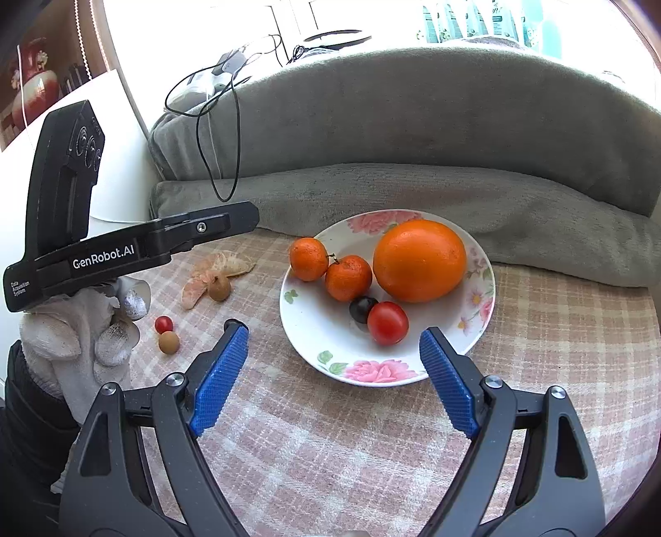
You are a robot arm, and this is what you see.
### I'm trying to figure out if the dark grape at (361, 309) or the small red tomato at (164, 324) is closer to the camera. Which?
the dark grape

### I'm trying to figure out if the spot at pixel (323, 138) or the checked tablecloth at (371, 446) is closer to the camera. Which?
the checked tablecloth at (371, 446)

### I'm trying to figure out if the spot at pixel (476, 75) or the spot at pixel (536, 271) is closer to the camera. Which?
the spot at pixel (476, 75)

### I'm trying to figure out if the spot at pixel (298, 222) or the floral plate at (330, 355) is closer to the camera. Which?
the floral plate at (330, 355)

### I'm trying to figure out if the spot at pixel (190, 314) or the spot at pixel (322, 342) is closer to the camera. Which?
the spot at pixel (322, 342)

### What is the depth value of the spot at pixel (251, 392) (m)?
0.190 m

